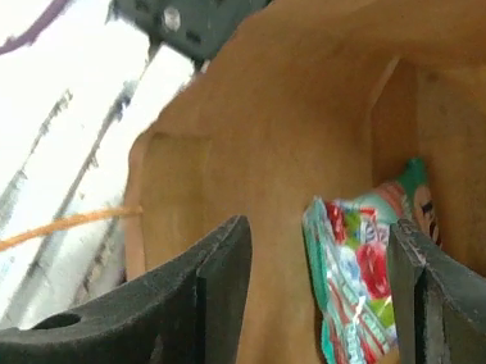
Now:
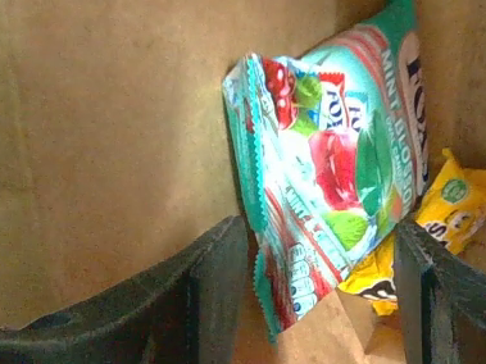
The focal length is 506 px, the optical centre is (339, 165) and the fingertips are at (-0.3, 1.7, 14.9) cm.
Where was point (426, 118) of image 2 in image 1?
[442, 243]
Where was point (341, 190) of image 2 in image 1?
[378, 284]
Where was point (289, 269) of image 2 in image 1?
[345, 340]
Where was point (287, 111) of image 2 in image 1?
[341, 233]
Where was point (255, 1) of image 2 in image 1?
[320, 171]
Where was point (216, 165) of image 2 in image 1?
[297, 267]
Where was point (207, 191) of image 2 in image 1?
[292, 282]
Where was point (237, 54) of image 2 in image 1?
[310, 199]
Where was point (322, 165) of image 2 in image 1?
[364, 267]
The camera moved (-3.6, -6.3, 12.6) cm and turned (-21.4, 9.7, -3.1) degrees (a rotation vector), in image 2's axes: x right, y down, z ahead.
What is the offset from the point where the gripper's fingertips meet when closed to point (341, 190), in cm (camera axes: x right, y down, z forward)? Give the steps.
Match in image 1: (378, 284)
Lens distortion: small
Without the rotation = (378, 284) rotated by (21.4, -9.7, 3.1) degrees = (290, 92)
Parallax in y = 92 - 190 = -98 px
Pixels from centre = 92 - 165 = -73 px
Depth = (focal length × move down - pixels from centre × move ahead) / parallax = (506 × (-6.3) - (-73) × 12.6) / (-98) = (-3187.8 - (-919.8)) / (-98) = -2268 / (-98) = 23.1 cm
Right of the camera = (x - centre x) × depth / focal length = (341 - 339) × 23.1 / 506 = 0.1 cm
Down from the camera = (y - centre y) × depth / focal length = (190 - 165) × 23.1 / 506 = 1.1 cm
From the fingertips = (right, down, depth) - fingertips = (0.1, 1.1, 23.1) - (-0.3, 1.7, 14.9) = (0.4, -0.6, 8.2) cm
Between the fingers? no
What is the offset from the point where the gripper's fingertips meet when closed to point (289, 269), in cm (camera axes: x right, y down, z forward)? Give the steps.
Match in image 1: (345, 340)
Lens distortion: small
Without the rotation = (345, 340) rotated by (21.4, -9.7, 3.1) degrees = (256, 143)
Parallax in y = 143 - 269 = -126 px
Pixels from centre = 143 - 165 = -22 px
Depth = (focal length × move down - pixels from centre × move ahead) / parallax = (506 × (-6.3) - (-22) × 12.6) / (-126) = (-3187.8 - (-277.2)) / (-126) = -2910.6 / (-126) = 23.1 cm
Right of the camera = (x - centre x) × depth / focal length = (289 - 339) × 23.1 / 506 = -2.3 cm
Down from the camera = (y - centre y) × depth / focal length = (269 - 165) × 23.1 / 506 = 4.7 cm
From the fingertips = (right, down, depth) - fingertips = (-2.3, 4.7, 23.1) - (-0.3, 1.7, 14.9) = (-2.0, 3.0, 8.2) cm
Between the fingers? no
